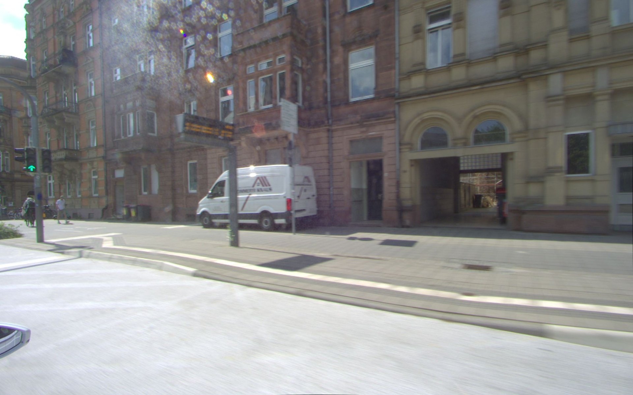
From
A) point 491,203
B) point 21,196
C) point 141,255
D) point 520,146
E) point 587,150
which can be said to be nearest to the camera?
point 141,255

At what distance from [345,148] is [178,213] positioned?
11.7 metres

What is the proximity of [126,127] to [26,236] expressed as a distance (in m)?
9.47

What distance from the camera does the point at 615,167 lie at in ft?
32.4

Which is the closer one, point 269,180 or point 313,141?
point 269,180

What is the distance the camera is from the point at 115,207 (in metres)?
24.0

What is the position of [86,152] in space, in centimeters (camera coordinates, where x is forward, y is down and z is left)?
(2573, -392, 1832)

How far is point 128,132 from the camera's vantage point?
20460mm

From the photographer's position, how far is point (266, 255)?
7614 mm

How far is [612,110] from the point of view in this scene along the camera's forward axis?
9.26 m

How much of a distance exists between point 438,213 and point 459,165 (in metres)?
6.45

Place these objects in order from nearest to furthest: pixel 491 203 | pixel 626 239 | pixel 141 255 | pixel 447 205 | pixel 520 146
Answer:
1. pixel 141 255
2. pixel 626 239
3. pixel 520 146
4. pixel 447 205
5. pixel 491 203

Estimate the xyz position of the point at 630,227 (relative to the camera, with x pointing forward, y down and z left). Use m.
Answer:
(9.74, 0.69, -9.44)

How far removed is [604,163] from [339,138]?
28.8 ft

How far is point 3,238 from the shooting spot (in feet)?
41.8

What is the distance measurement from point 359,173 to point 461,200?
578 inches

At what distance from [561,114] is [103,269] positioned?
1262cm

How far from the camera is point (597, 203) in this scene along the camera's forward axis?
926 cm

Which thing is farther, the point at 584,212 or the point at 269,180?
the point at 269,180

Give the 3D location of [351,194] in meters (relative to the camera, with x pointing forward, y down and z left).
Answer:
(13.95, -0.36, -1.50)

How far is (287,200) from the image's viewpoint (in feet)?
39.9

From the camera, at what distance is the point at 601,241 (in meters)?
8.48

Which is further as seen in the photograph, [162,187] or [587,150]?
[162,187]
